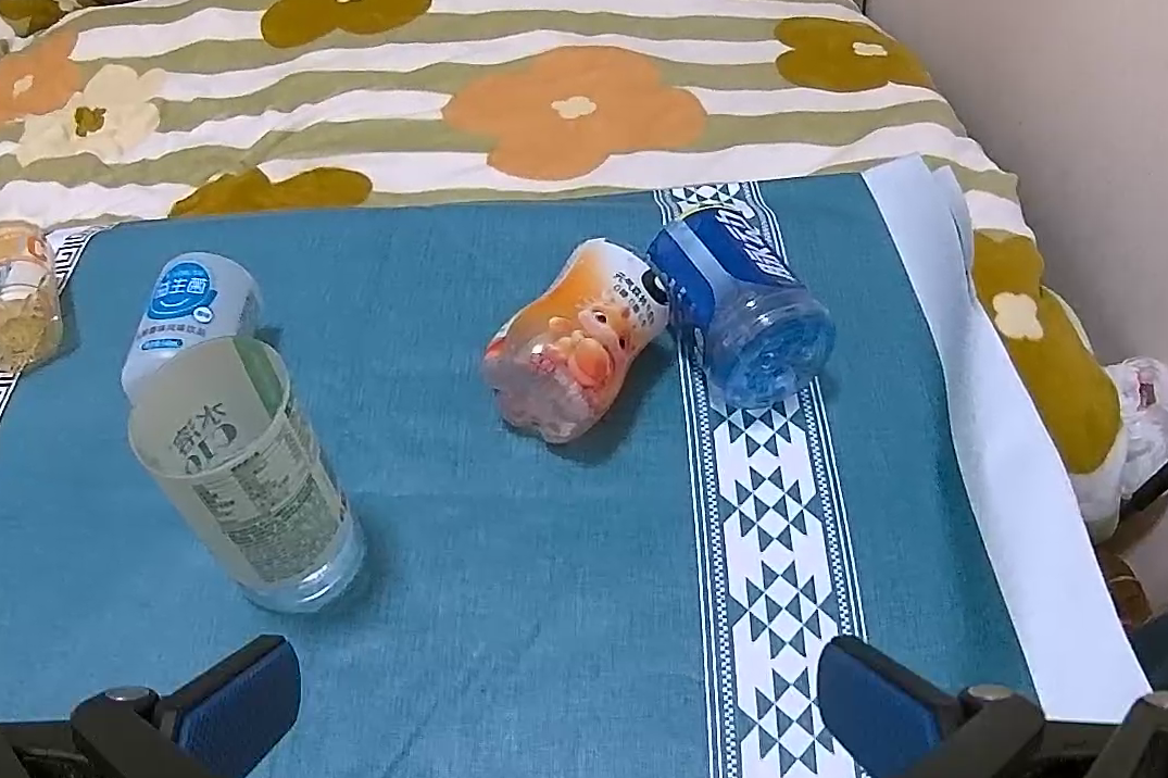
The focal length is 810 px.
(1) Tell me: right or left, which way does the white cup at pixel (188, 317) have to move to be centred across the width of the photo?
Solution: right
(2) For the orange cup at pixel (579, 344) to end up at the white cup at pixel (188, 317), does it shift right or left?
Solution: left
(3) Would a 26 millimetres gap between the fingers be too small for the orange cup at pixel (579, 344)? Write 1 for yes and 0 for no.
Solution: 1
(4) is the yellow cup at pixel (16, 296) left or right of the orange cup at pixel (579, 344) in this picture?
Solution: left
